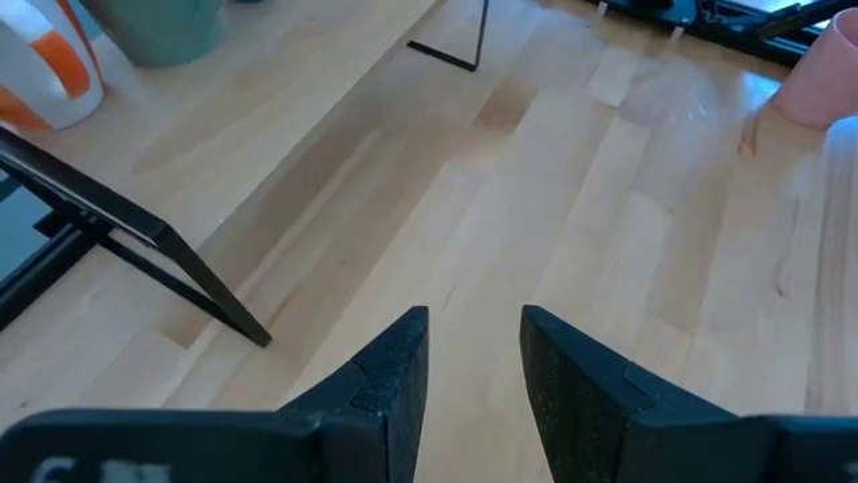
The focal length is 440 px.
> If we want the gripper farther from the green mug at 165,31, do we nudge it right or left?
right
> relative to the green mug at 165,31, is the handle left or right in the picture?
left
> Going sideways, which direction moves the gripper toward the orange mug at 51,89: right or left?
left
